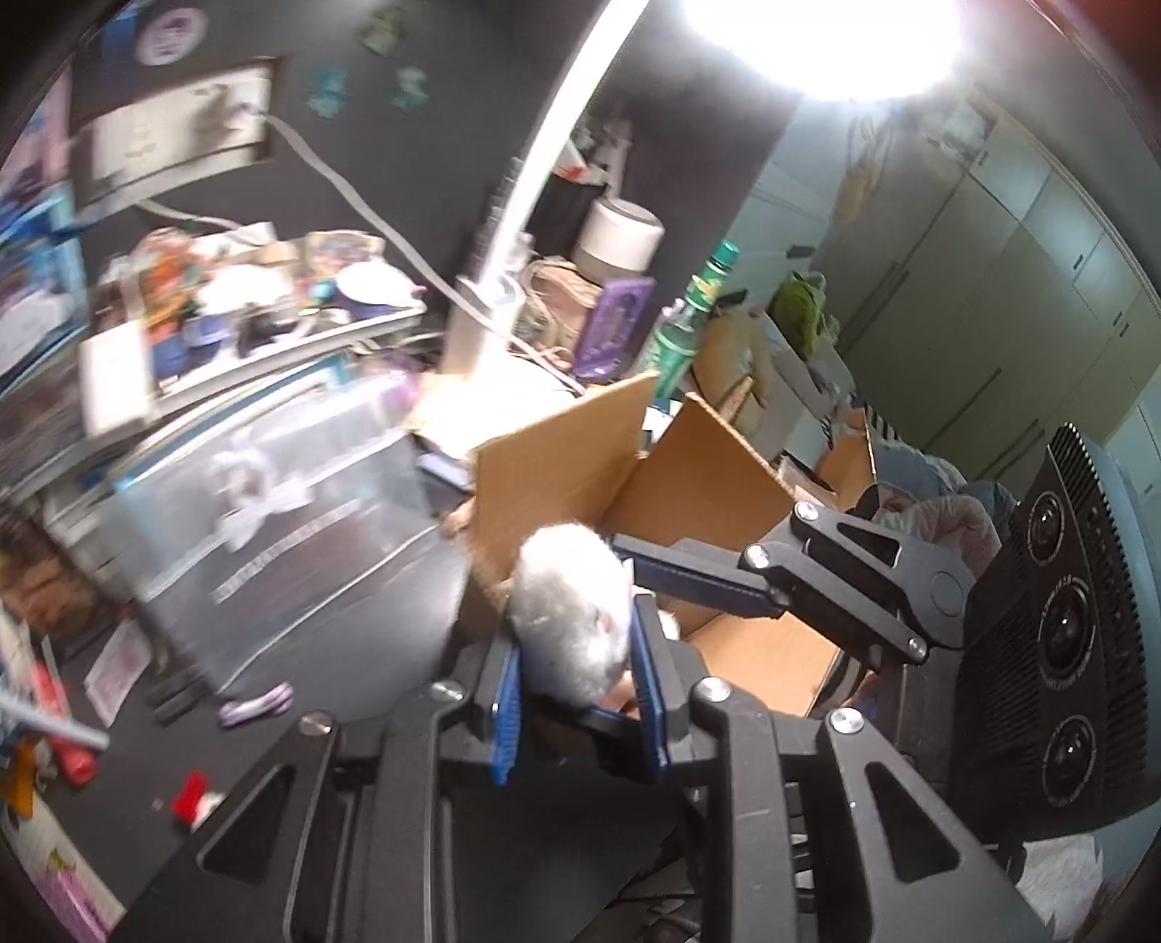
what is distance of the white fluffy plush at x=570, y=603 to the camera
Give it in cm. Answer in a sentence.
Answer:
Looking through the camera, the white fluffy plush at x=570, y=603 is about 9.7 cm away.
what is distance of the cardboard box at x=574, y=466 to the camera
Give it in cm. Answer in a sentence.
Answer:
Looking through the camera, the cardboard box at x=574, y=466 is about 27.0 cm away.
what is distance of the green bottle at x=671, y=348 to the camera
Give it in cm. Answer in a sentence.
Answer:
Looking through the camera, the green bottle at x=671, y=348 is about 42.8 cm away.
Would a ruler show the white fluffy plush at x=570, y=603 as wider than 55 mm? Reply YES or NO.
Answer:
NO
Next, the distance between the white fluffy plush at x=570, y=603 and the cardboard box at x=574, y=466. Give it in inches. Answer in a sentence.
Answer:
In the real scene, the white fluffy plush at x=570, y=603 and the cardboard box at x=574, y=466 are separated by 7.0 in, point to point.
